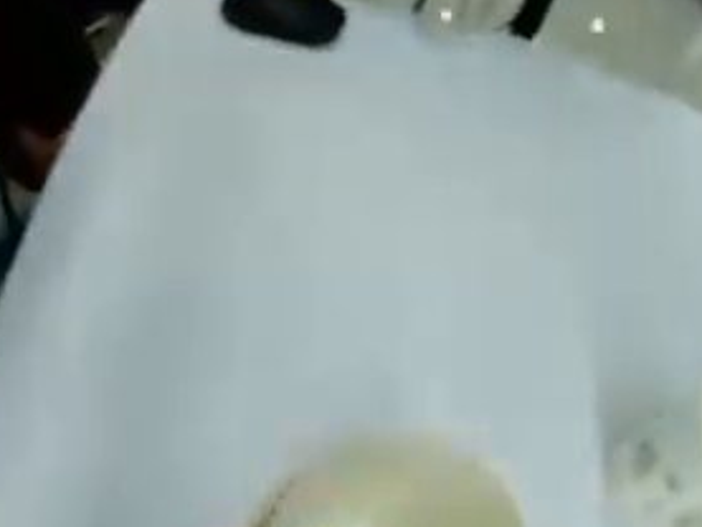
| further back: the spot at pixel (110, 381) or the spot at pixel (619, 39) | The spot at pixel (619, 39). |
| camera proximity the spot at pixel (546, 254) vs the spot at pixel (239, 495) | The spot at pixel (239, 495). |
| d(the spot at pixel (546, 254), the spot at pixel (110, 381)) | 264mm. |
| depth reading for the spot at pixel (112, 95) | 326mm. |
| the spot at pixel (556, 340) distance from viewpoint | 295mm. |
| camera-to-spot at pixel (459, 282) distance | 300mm. |
